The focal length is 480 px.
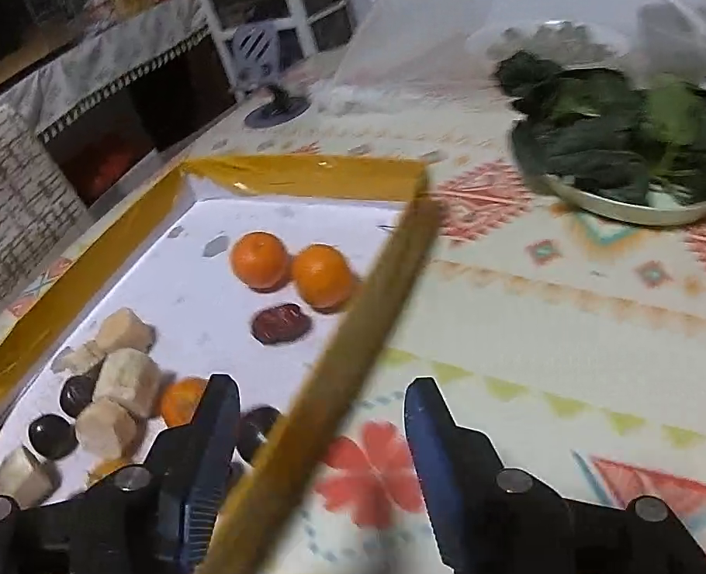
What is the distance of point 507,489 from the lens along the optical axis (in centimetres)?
7.8

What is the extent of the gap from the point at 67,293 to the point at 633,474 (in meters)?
0.38

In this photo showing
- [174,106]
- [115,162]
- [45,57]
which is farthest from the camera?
[174,106]

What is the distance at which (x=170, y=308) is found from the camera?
1.036ft

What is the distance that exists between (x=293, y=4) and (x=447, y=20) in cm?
102.4

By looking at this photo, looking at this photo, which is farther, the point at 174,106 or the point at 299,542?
the point at 174,106

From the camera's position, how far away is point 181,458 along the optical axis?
0.286ft

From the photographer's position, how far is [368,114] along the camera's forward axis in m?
0.48

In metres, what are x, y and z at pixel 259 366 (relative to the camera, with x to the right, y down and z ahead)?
(-0.052, 0.045, 0.261)

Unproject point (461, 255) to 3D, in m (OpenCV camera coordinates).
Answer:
(0.068, -0.019, 0.293)

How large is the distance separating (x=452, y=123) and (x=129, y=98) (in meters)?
1.74

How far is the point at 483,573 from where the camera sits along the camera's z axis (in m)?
0.07

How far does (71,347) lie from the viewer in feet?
1.02

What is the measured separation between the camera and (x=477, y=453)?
89 mm

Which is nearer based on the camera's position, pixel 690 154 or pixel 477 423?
pixel 477 423

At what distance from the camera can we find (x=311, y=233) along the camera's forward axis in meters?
0.34

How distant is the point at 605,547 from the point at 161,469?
0.08m

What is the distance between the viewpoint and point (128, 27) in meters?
1.19

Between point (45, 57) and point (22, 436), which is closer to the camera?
point (22, 436)

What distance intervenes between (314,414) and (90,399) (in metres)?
0.15

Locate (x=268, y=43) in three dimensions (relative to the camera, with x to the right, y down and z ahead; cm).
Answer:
(-9.1, -27.2, 47.7)

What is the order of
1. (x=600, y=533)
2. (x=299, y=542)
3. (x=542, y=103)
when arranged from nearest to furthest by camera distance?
(x=600, y=533) < (x=299, y=542) < (x=542, y=103)

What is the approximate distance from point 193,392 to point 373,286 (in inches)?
4.09
